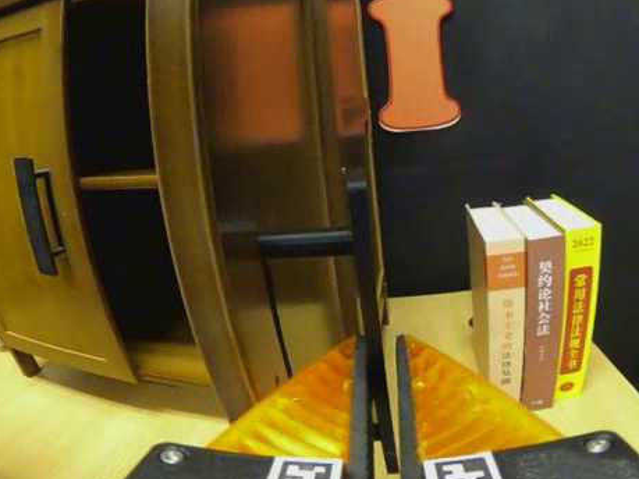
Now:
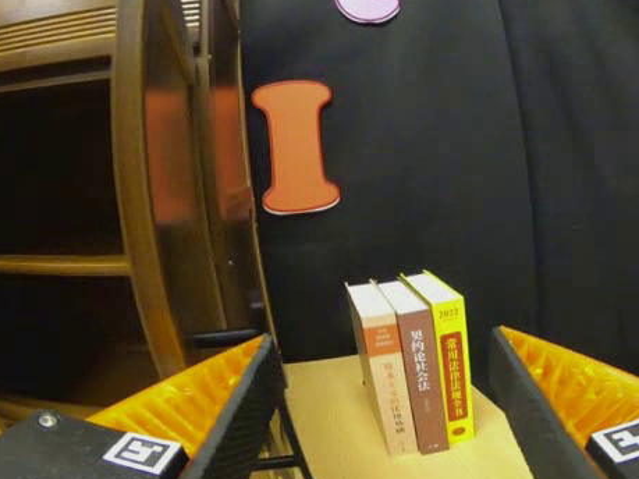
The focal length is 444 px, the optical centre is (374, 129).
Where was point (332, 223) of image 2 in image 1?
[452, 142]
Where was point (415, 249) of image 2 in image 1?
[538, 174]
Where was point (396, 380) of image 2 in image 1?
[513, 321]
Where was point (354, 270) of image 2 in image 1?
[475, 193]
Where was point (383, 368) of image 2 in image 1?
[502, 305]
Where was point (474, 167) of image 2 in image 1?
[603, 93]
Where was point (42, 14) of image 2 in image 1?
out of view
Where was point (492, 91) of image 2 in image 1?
[622, 12]
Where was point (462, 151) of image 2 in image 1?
[592, 74]
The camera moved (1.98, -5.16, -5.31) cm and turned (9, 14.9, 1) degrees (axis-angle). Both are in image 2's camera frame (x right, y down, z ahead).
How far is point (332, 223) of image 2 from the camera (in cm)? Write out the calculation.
Match in image 1: (452, 142)
Lens distortion: too large to triangulate
Depth ≈ 97.1 cm
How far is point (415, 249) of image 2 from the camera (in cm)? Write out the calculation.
Match in image 1: (538, 174)
Lens distortion: too large to triangulate
Depth ≈ 100.0 cm
